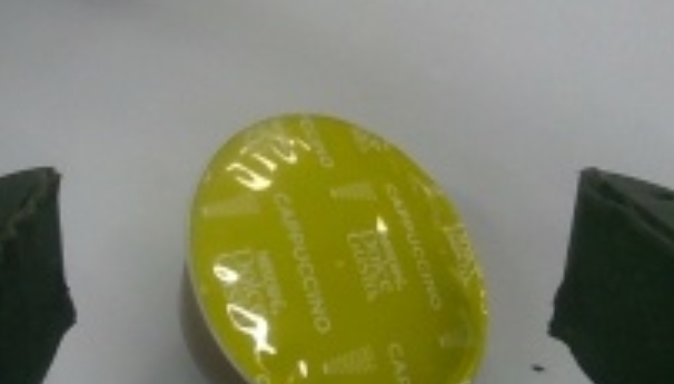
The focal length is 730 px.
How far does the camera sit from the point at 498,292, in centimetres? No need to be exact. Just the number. 16
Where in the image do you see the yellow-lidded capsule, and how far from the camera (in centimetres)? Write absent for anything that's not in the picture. 335,272, 12 cm
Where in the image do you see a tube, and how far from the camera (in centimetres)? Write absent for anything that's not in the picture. absent
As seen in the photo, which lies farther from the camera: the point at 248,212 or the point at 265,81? point at 265,81
